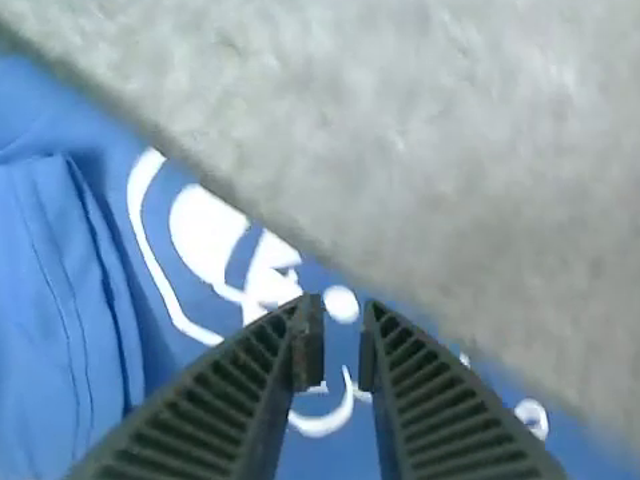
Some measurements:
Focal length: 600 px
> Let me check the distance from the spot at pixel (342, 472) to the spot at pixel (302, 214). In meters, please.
About 0.091 m.
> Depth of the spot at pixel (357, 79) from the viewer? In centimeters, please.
About 20.6 cm.
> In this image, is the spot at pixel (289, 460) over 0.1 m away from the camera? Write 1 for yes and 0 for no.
1
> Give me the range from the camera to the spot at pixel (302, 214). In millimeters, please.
About 212 mm.
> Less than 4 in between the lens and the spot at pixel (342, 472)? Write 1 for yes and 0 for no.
0
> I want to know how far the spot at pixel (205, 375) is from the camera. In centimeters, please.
About 10.0 cm.
